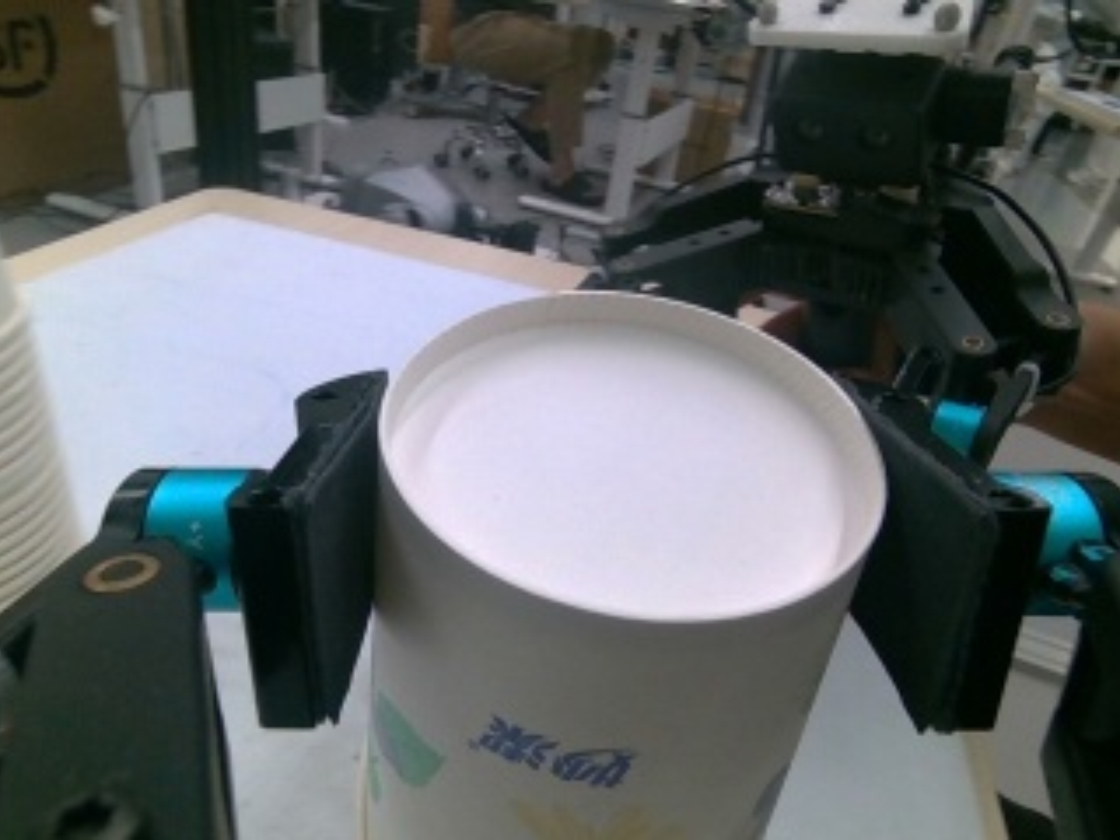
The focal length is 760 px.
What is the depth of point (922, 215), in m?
0.206
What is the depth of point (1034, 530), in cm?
7.0
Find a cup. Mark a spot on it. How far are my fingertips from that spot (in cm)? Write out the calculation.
Where the fingertips would meet: at (597, 470), depth ≈ 11.4 cm
Cup: at (631, 509), depth ≈ 8.1 cm
Ahead = object depth − fingertip depth = 8.1 − 11.4 = -3.3 cm
Right of the fingertips ≈ 0.1 cm
Down from the fingertips ≈ 0.2 cm
Total distance = √(ahead² + right² + down²) = √((-3.3)² + 0.1² + 0.2²) = 3.3 cm
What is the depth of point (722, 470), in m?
0.085
